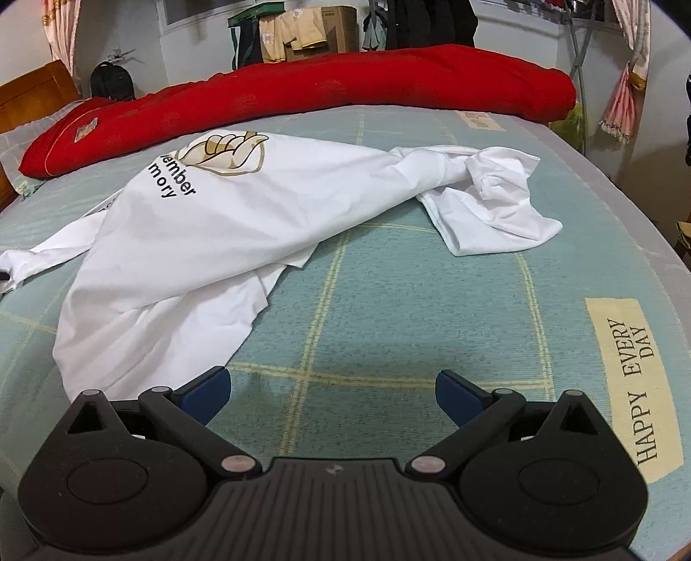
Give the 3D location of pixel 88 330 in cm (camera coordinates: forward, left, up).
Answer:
(14.8, 14.7, -2.0)

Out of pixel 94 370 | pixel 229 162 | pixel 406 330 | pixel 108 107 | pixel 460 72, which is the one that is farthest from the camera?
pixel 108 107

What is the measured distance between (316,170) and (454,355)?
169 mm

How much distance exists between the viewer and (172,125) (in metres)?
0.61

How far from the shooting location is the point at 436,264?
238 millimetres

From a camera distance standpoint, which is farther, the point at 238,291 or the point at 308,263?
the point at 308,263

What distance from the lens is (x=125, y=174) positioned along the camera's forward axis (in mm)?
520

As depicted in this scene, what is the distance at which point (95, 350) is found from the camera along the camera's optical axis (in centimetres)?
14.5

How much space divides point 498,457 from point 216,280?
180 mm

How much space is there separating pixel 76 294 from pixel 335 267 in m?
0.18

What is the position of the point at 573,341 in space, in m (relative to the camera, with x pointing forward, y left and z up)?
(0.179, -0.166, -0.031)

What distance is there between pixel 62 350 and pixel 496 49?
2.60 meters

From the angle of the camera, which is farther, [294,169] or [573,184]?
[573,184]

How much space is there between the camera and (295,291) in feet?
0.74

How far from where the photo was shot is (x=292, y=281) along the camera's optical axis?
0.23 m

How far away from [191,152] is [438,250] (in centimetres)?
21.8

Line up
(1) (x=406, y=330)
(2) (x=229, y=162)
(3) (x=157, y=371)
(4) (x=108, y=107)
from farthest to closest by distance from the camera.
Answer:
(4) (x=108, y=107) > (2) (x=229, y=162) > (1) (x=406, y=330) > (3) (x=157, y=371)

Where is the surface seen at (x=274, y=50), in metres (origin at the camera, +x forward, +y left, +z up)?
(1.312, 0.328, 1.315)

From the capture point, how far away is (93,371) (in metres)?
0.14

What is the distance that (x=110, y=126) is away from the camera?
63.6 cm

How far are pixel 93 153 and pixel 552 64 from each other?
2.79m

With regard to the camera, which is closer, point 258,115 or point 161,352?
point 161,352

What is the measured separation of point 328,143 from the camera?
0.25 m
